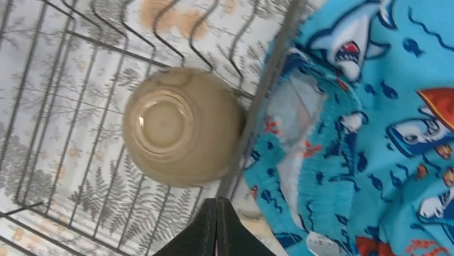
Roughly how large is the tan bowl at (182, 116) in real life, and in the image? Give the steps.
Physical size ≈ 9.8 cm
Opposite edges: (161, 182), (200, 70)
Size in pixels = √((200 - 161)² + (182 - 70)²) = 119 px
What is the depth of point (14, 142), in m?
0.375
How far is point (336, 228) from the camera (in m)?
0.239
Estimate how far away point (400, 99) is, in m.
0.255
